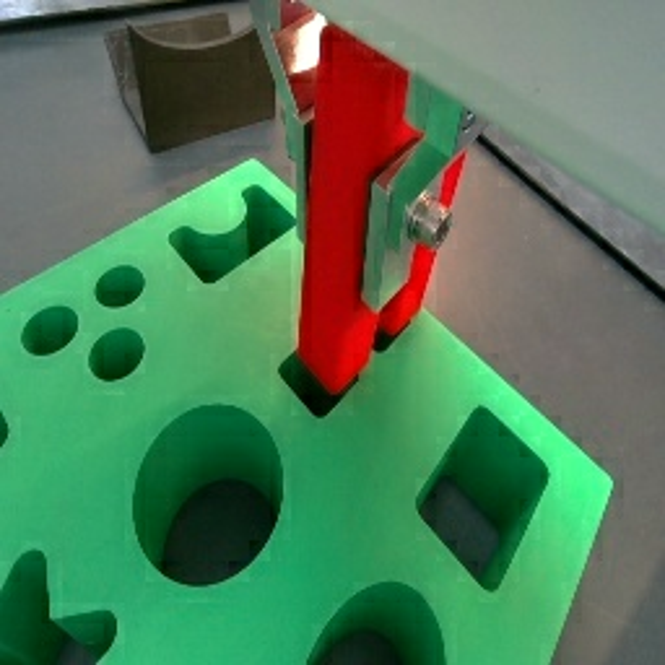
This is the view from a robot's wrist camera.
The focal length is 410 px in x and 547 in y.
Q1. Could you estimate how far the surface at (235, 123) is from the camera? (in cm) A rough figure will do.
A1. 37

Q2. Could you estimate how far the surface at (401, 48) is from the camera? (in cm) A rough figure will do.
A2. 7

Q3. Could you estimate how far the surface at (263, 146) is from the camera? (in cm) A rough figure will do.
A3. 36

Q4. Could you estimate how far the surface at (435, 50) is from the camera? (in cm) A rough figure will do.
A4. 7

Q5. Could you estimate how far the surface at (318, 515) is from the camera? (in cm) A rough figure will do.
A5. 15

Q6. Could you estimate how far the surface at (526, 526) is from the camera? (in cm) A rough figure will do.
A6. 16

